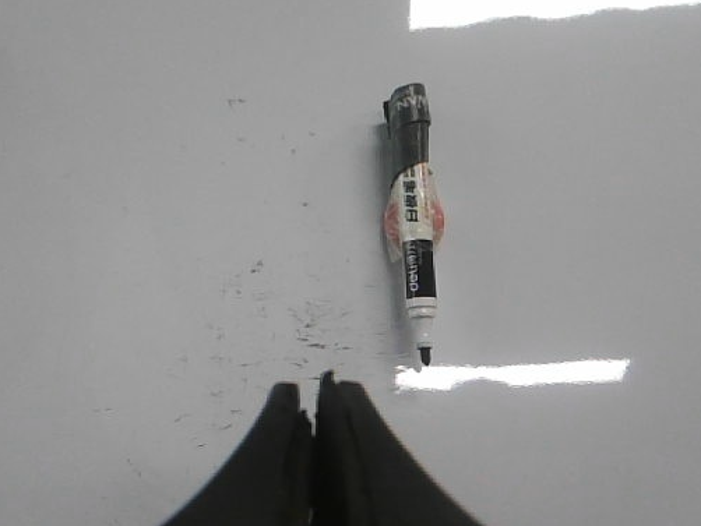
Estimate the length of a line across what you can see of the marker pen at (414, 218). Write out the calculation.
Physical span: about 12.5 cm
Endpoints: (414, 83), (414, 339)
Span in pixels = 339 - 83 = 256 px
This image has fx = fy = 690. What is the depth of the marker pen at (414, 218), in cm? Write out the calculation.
Distance = focal length * physical span / span in pixels = 690 * 12.5 / 256 = 33.7 cm
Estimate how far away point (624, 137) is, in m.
0.351
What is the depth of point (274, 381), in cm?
33.7
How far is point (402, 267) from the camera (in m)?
0.324
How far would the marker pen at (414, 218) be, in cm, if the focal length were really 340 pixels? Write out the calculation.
Distance = focal length * physical span / span in pixels = 340 * 12.5 / 256 = 16.6 cm
